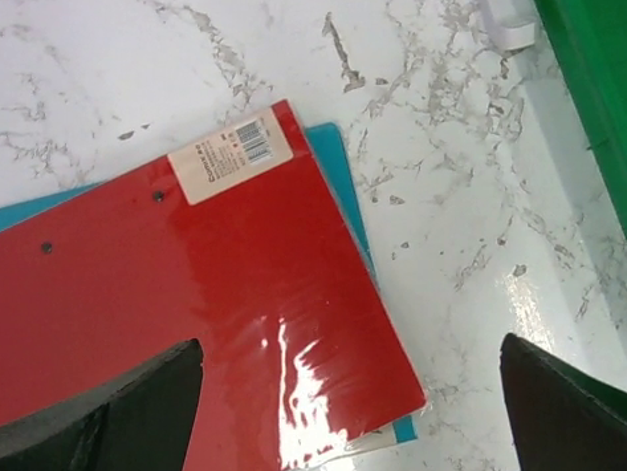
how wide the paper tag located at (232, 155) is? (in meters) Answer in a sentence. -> The estimated width of the paper tag located at (232, 155) is 0.039 m.
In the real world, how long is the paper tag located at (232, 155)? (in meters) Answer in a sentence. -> The span of the paper tag located at (232, 155) along its longest direction is 0.080 m.
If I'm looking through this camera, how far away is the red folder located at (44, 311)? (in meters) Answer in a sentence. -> Measured from the camera, the red folder located at (44, 311) is 0.361 m away.
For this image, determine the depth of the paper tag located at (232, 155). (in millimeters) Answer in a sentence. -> The depth of the paper tag located at (232, 155) is 363 mm.
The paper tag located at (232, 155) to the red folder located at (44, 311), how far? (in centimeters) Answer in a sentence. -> The estimated distance from the red folder located at (44, 311) to the paper tag located at (232, 155) is 17.1 cm.
